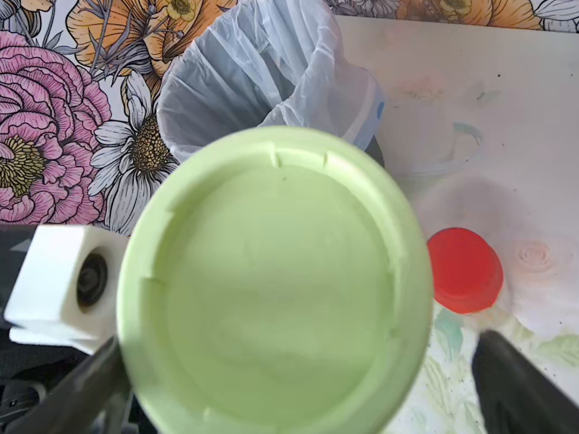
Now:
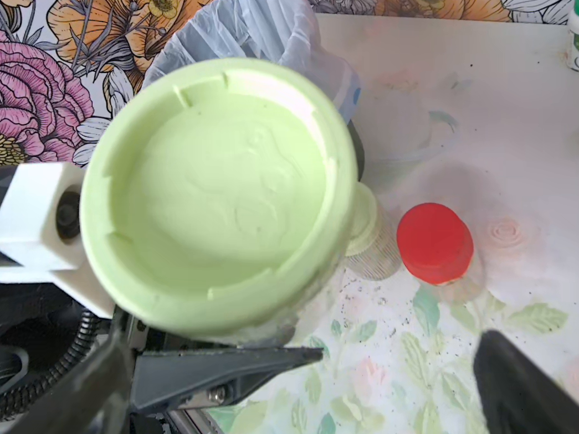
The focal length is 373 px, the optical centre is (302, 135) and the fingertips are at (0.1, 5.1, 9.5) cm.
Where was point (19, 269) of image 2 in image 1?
[37, 335]
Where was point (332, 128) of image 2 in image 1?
[400, 217]
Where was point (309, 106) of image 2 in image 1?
[371, 188]
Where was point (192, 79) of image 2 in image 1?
[239, 151]
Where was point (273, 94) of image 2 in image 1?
[327, 169]
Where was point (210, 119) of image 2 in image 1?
[258, 191]
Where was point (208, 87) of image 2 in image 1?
[256, 159]
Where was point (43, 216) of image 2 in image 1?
[63, 291]
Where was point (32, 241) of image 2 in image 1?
[51, 320]
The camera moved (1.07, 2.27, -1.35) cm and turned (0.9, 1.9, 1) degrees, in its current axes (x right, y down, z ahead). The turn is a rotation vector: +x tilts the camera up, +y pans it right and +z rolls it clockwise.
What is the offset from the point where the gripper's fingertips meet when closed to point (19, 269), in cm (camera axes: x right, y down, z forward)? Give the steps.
Same point in image 1: (37, 335)
Lens distortion: small
With the camera's turn undone = (37, 335) rotated by (-0.9, -1.9, -1) degrees = (19, 353)
Parallax in y = 353 - 269 = 84 px
Pixels from centre = 353 - 135 = 218 px
Depth = (focal length * move down - pixels from centre * move ahead) / parallax = (373 * 2.27 - 218 * (-1.35)) / 84 = (846.71 - (-294.3)) / 84 = 1141.01 / 84 = 13.6 cm
Right of the camera: about -10.4 cm
Down from the camera: about 4.5 cm
From the fingertips = (right, down, depth) - fingertips = (-10.4, 4.5, 13.6) - (0.1, 5.1, 9.5) = (-10.5, -0.6, 4.1) cm
Would the fingertips close on that exact spot? no
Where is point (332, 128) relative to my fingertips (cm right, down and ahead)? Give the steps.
Same point in image 1: (400, 217)
Lens distortion: small
With the camera's turn undone = (400, 217) rotated by (-0.9, -1.9, -1) degrees = (389, 221)
Parallax in y = 221 - 128 = 93 px
Pixels from centre = 221 - 135 = 86 px
Depth = (focal length * move down - pixels from centre * move ahead) / parallax = (373 * 2.27 - 86 * (-1.35)) / 93 = (846.71 - (-116.1)) / 93 = 962.81 / 93 = 10.4 cm
Right of the camera = (x - centre x) * depth / focal length = (332 - 302) * 10.4 / 373 = 0.8 cm
Down from the camera = (y - centre y) * depth / focal length = (128 - 135) * 10.4 / 373 = -0.2 cm
From the fingertips = (right, down, depth) - fingertips = (0.8, -0.2, 10.4) - (0.1, 5.1, 9.5) = (0.7, -5.3, 0.9) cm
Would the fingertips close on that exact spot? no
